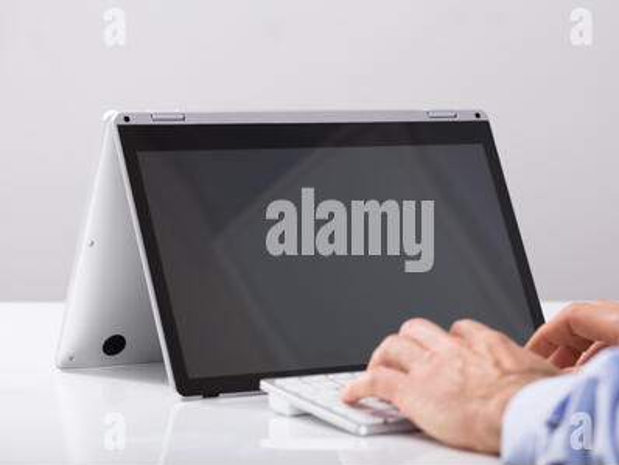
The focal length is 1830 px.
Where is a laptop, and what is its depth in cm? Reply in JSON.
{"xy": [291, 251], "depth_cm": 155.3}
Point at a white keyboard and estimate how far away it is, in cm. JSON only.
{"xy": [332, 405], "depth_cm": 135.0}
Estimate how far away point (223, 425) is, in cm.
136.6
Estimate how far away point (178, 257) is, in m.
1.509
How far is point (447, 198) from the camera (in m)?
1.634
